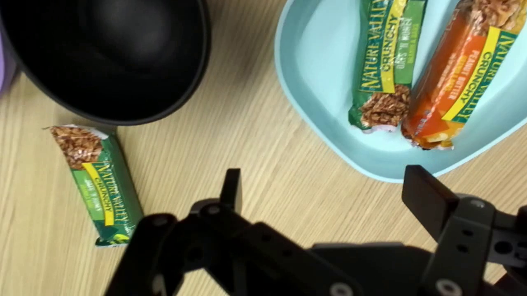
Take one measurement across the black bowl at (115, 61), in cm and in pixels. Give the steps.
Physical size ≈ 10.7 cm
Edges: (21, 62), (208, 62)
Size in the image = 208 − 21 = 187 px
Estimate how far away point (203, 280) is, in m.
0.345
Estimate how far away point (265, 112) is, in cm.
25.6
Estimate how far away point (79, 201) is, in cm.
30.5
